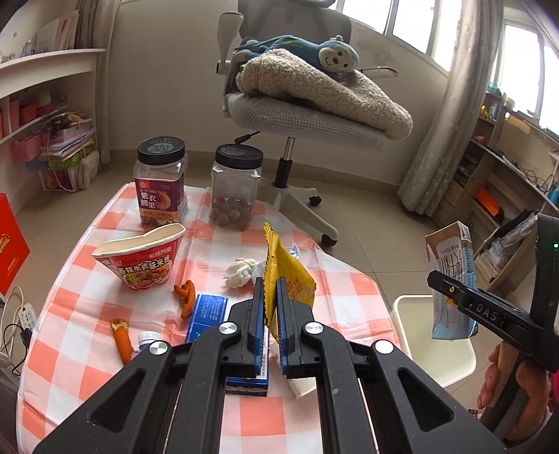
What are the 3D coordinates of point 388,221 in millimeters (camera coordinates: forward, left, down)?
(1228, -655, -32)

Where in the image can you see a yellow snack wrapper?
[290, 277]

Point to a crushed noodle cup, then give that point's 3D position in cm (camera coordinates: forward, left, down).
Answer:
(141, 260), at (27.0, 19.4, 4.7)

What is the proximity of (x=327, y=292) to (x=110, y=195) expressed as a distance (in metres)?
1.077

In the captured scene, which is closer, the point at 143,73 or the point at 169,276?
the point at 169,276

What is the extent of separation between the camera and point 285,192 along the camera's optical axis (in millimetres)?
871

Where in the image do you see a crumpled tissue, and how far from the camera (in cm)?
(241, 272), 34.5 cm

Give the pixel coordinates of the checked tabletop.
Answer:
(76, 338)

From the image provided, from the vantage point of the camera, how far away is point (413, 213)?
1.426 m

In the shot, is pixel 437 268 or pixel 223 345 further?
pixel 437 268

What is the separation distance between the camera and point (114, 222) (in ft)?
1.299

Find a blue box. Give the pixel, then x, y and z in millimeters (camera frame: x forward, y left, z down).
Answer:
(210, 313), at (250, 84, 106)

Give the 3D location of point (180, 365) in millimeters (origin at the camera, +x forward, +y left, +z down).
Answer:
(59, 33, 46)

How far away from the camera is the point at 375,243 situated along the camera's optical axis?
102.7 cm

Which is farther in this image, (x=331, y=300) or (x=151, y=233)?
(x=331, y=300)

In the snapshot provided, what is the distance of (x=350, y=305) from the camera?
0.375 m

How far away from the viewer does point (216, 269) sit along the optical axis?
37.6 cm

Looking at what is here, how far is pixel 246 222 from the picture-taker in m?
0.475

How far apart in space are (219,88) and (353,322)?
1.196 metres

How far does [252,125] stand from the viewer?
46.1 centimetres

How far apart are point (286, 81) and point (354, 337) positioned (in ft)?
1.745

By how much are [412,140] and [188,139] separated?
1.476m
